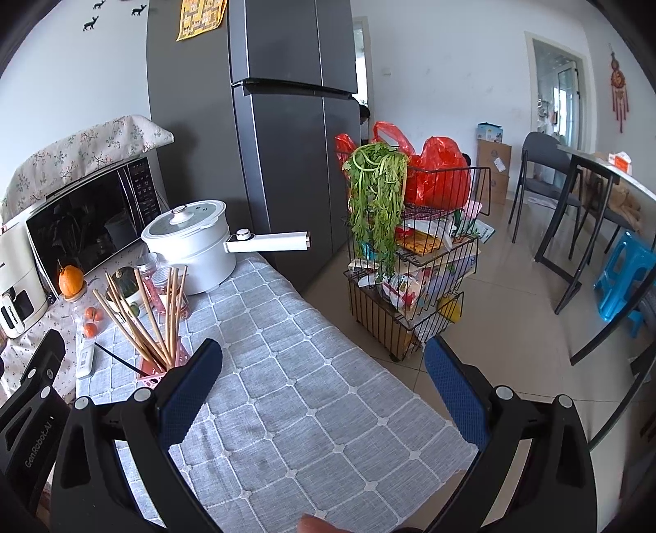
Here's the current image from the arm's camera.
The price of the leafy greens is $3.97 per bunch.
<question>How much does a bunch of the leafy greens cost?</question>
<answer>A bunch of the leafy greens costs $3.97.</answer>
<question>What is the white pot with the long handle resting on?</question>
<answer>The white pot is on the table covered with a grey patterned cloth.</answer>
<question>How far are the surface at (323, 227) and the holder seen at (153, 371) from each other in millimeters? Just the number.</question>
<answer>870</answer>
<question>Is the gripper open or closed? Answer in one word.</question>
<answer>Open</answer>
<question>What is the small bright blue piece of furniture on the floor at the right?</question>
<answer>A plastic stool</answer>
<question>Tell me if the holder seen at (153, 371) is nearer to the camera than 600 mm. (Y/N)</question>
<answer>Y</answer>
